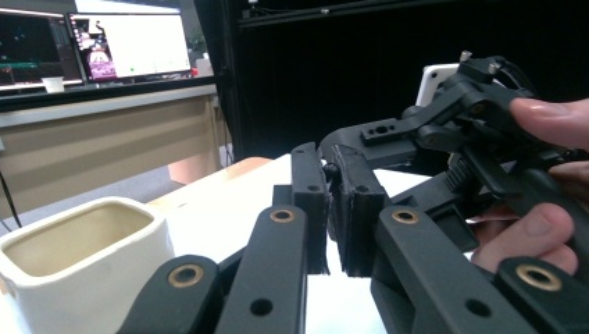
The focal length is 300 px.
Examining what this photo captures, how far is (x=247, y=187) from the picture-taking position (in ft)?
1.641

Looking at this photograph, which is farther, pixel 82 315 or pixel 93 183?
pixel 93 183

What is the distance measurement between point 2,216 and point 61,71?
78.1 centimetres

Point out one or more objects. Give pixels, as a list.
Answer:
- cup [84, 256]

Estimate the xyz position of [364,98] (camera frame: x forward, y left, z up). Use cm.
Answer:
(118.4, -27.5, 27.1)

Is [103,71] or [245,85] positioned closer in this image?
[245,85]

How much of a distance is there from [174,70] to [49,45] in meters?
0.644

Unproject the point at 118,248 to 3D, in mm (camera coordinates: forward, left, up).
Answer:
(169, 99, -46)

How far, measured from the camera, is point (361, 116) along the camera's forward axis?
1211 mm

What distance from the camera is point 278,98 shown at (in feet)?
4.646

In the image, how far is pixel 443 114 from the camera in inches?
6.22

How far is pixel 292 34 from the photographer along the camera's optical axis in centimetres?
128.1

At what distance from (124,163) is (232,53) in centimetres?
76.1

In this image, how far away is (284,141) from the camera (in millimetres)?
1474

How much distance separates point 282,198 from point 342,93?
1199mm

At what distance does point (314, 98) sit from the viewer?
1.314 meters

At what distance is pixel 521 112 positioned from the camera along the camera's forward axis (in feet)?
0.447

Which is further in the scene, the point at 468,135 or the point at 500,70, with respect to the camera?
the point at 500,70
